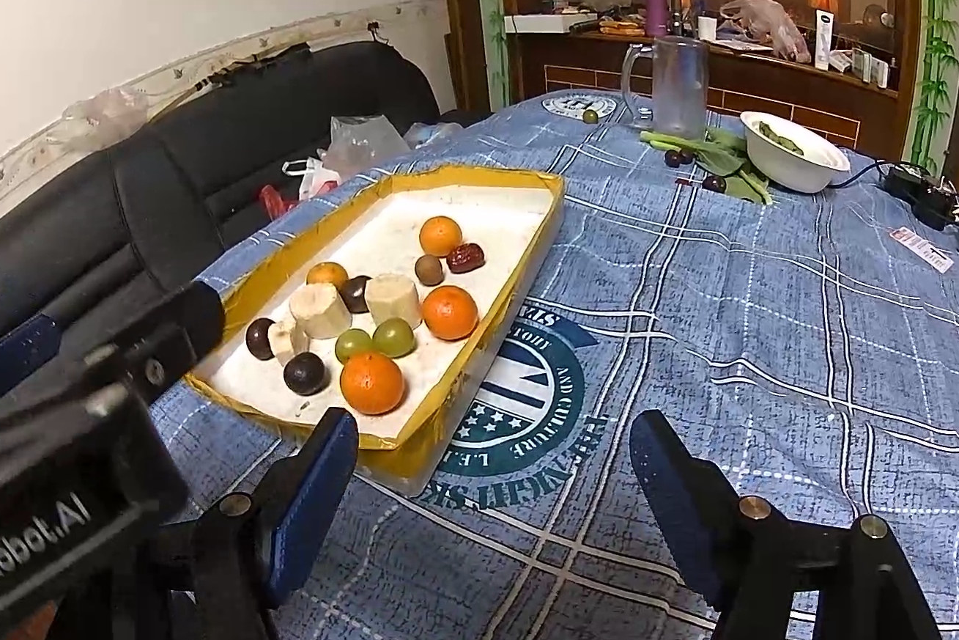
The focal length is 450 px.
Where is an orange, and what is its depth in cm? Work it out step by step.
Pixel: (447, 309)
Edges: (426, 325), (474, 301)
Span in pixels = sqrt((474 - 426)^2 + (325 - 301)^2) = 54 px
Actual span ≈ 3.3 cm
Depth = focal length * actual span / span in pixels = 450 * 3.3 / 54 = 27.5 cm
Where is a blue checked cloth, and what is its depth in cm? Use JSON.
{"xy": [847, 378], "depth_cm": 22.1}
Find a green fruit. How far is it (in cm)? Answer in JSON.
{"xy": [395, 336], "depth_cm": 27.3}
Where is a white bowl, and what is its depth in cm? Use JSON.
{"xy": [801, 173], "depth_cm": 39.7}
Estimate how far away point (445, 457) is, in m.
0.220
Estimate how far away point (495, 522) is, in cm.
18.7
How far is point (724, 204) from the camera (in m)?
0.385
